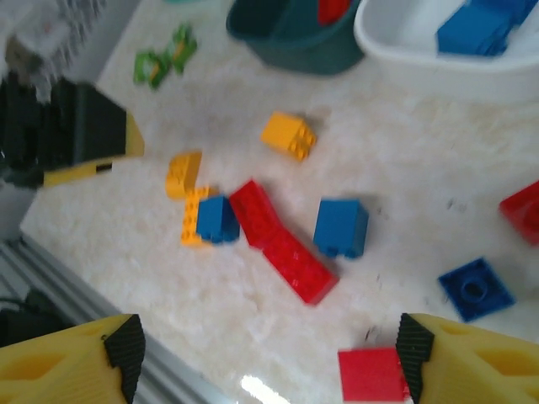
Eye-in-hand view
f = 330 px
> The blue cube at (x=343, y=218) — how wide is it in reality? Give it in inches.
Best guess: 1.6 inches.
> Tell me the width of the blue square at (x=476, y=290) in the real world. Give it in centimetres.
I'd estimate 3.0 centimetres.
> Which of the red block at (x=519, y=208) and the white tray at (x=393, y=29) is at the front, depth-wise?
The red block, by the look of it.
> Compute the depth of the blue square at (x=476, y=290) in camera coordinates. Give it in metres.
It's 0.206 metres away.
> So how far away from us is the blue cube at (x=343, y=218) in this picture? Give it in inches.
Roughly 10.1 inches from the viewpoint.
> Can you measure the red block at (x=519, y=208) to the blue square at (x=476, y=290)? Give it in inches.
~2.4 inches
